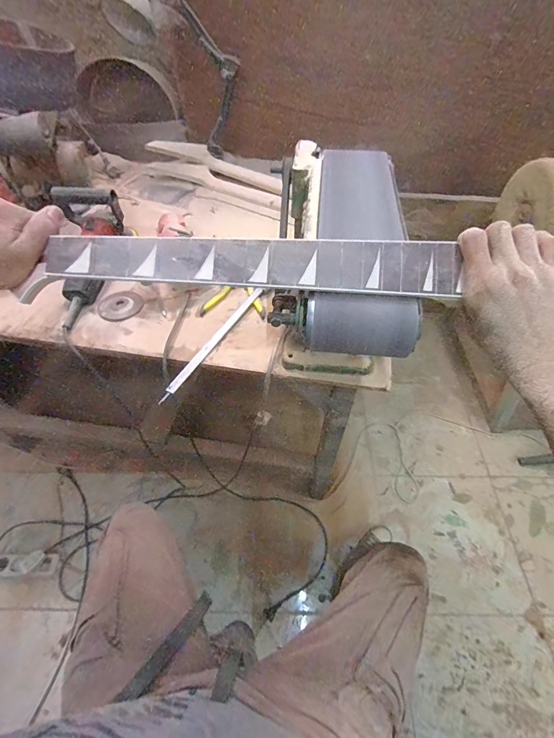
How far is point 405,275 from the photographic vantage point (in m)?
0.350

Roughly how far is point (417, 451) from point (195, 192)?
112.9 cm

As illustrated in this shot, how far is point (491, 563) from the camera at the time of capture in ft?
3.535

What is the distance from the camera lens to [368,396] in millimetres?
1422

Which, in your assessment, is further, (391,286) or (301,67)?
(301,67)

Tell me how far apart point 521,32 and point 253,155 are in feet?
2.418

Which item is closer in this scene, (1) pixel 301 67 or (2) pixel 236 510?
(1) pixel 301 67

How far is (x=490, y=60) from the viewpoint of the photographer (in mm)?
932

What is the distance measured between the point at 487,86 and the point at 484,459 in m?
1.140

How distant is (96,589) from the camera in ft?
1.959

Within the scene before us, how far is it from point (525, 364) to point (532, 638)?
1085 millimetres

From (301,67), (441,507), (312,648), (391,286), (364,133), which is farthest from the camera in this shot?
(441,507)

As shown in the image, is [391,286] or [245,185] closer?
[391,286]

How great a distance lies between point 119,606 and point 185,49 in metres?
1.278

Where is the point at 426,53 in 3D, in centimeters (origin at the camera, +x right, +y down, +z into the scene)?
(38.9, -82.2, 93.2)

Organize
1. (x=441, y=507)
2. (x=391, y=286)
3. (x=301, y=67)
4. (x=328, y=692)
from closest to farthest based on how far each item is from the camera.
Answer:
(x=391, y=286) → (x=328, y=692) → (x=301, y=67) → (x=441, y=507)

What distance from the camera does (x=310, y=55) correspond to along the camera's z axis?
3.081ft

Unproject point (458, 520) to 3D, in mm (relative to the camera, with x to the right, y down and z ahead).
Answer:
(584, 487, 1153)

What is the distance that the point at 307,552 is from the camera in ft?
3.658

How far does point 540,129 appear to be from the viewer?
103.2 cm

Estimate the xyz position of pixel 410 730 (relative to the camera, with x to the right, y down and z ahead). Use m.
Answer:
(0.320, 0.864, 0.858)

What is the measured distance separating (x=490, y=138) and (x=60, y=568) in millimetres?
1804

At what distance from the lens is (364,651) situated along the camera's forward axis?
0.522m
